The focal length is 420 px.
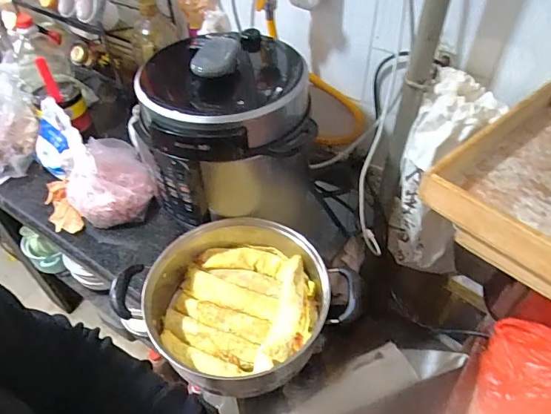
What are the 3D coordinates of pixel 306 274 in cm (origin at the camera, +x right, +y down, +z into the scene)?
(4.8, 10.4, 65.5)

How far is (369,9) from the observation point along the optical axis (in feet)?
2.159

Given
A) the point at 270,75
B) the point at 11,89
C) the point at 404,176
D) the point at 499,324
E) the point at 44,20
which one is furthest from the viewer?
the point at 44,20

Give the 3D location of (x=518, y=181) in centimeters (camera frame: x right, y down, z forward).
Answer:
(28.4, -3.0, 49.5)

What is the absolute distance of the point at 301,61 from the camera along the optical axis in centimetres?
69.6

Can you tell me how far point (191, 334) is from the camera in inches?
23.70

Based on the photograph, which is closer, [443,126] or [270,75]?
[443,126]

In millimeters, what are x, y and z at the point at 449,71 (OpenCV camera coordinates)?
(251, -195, 610)

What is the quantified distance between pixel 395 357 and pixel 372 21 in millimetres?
545

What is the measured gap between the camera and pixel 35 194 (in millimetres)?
850

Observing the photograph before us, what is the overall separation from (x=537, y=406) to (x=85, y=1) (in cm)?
96.6

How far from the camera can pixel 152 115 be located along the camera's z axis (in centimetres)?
58.0

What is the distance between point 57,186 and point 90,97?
29.9 cm

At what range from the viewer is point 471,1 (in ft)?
1.947

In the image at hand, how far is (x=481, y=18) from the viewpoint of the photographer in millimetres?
606

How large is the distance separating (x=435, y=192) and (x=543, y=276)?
131 millimetres

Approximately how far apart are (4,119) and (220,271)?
56.0 centimetres

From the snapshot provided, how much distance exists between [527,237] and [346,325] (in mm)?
700

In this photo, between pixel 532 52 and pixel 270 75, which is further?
pixel 270 75

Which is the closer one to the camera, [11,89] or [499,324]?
[499,324]

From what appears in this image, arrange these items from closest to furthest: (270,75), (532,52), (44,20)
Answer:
(532,52) → (270,75) → (44,20)

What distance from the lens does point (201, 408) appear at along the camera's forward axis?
0.984 feet

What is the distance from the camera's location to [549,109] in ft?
1.882
